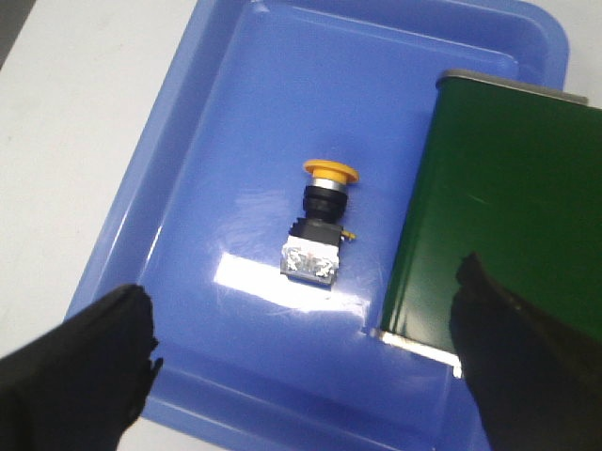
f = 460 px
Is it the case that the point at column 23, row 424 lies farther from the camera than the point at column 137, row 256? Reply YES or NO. NO.
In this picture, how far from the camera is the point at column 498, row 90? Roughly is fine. I'd estimate 26 centimeters.
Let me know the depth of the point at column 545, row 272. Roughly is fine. It's about 24 centimeters away.
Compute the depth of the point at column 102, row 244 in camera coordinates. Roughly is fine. Around 30 centimeters.
